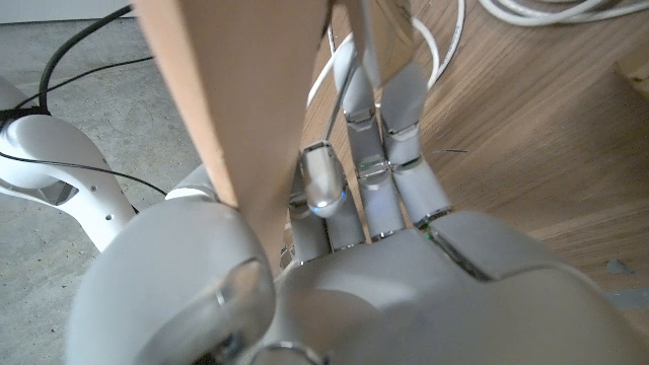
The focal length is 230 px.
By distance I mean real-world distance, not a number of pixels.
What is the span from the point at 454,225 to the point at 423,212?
0.065ft

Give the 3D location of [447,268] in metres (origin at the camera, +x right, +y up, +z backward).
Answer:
(0.036, -0.020, -0.063)

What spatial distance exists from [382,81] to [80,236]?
2.664 feet

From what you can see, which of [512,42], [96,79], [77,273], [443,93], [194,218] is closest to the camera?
[194,218]

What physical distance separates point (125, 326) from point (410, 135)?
0.100 m

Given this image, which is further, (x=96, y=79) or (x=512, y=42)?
(x=96, y=79)

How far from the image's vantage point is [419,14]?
0.761 ft

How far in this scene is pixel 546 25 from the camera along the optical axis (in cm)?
17.8

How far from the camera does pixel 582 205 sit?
208mm

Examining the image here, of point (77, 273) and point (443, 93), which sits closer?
point (443, 93)

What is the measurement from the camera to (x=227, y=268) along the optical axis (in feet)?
0.147

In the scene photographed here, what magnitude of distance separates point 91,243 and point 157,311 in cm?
77.9

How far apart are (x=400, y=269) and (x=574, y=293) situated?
0.124ft

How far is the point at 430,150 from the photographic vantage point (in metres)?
0.285

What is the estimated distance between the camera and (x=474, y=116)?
23.7 cm

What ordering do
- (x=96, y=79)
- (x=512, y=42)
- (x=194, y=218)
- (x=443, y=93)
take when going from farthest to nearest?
(x=96, y=79) → (x=443, y=93) → (x=512, y=42) → (x=194, y=218)

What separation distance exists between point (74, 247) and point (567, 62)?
36.07 inches

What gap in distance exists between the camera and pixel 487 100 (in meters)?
0.223

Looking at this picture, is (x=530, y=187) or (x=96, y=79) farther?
(x=96, y=79)

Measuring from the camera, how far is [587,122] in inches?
7.26

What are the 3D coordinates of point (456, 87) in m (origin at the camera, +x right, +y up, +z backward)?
(0.144, 0.097, -0.237)

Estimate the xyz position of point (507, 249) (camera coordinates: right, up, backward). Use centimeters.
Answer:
(5.2, -1.6, -6.2)

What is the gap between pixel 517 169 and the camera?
23.0 centimetres
